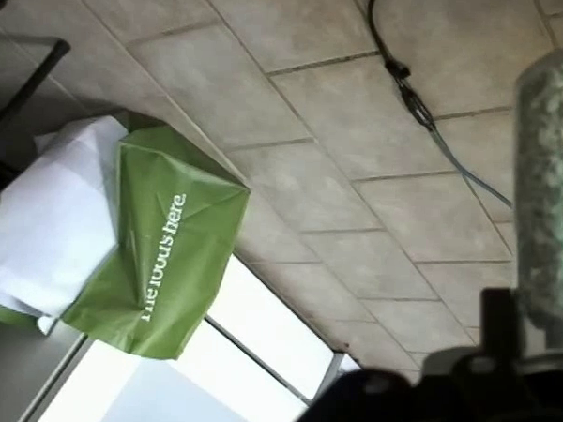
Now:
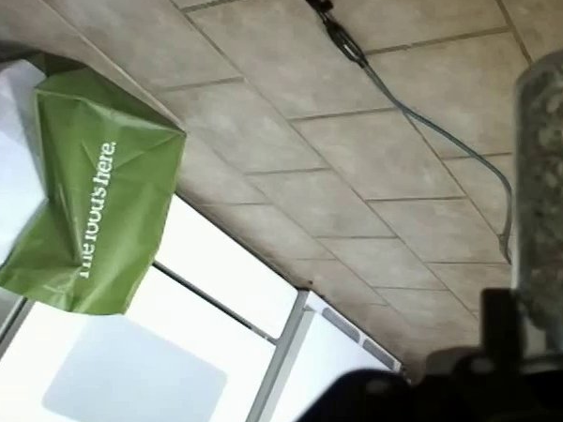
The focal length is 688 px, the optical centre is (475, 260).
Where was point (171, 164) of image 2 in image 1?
[234, 218]
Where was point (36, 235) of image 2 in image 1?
[104, 278]
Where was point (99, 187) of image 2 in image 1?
[168, 235]
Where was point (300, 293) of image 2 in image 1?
[336, 356]
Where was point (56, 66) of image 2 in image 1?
[139, 122]
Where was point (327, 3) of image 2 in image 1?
[404, 70]
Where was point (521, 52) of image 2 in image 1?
out of view
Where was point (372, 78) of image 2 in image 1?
[438, 142]
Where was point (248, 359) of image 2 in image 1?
[282, 418]
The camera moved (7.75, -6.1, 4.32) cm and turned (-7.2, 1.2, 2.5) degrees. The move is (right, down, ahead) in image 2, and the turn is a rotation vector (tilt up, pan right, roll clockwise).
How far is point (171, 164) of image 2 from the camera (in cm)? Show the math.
In image 1: (234, 218)
Lens distortion: small
Without the rotation = (234, 218) rotated by (7.2, -1.2, -2.5) degrees = (210, 141)
Disparity in x = 210 - 171 = 39 px
Pixels from centre = 210 - 475 = -265 px
Depth = (focal length * move right - pixels from centre * move ahead) / disparity = (688 * 7.75 - (-265) * 4.32) / 39 = (5332 - (-1144.8)) / 39 = 6476.8 / 39 = 166.1 cm
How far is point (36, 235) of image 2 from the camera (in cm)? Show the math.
In image 1: (104, 278)
Lens distortion: small
Without the rotation = (104, 278) rotated by (7.2, -1.2, -2.5) degrees = (83, 208)
Disparity in x = 83 - 36 = 47 px
Pixels from centre = 83 - 475 = -392 px
Depth = (focal length * move right - pixels from centre * move ahead) / disparity = (688 * 7.75 - (-392) * 4.32) / 47 = (5332 - (-1693.44)) / 47 = 7025.44 / 47 = 149.5 cm
